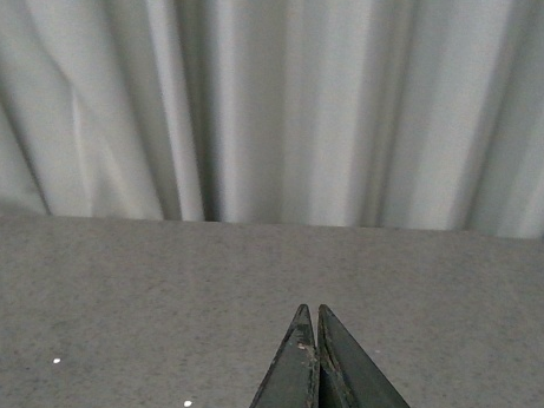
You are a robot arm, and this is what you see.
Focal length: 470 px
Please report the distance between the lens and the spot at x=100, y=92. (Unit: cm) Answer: 50.6
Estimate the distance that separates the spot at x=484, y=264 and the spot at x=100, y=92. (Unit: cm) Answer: 48.0
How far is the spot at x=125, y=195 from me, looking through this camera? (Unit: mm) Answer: 599
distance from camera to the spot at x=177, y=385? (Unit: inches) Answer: 15.8
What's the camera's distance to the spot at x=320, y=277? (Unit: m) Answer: 0.527
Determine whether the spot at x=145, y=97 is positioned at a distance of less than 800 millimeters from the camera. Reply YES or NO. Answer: YES.
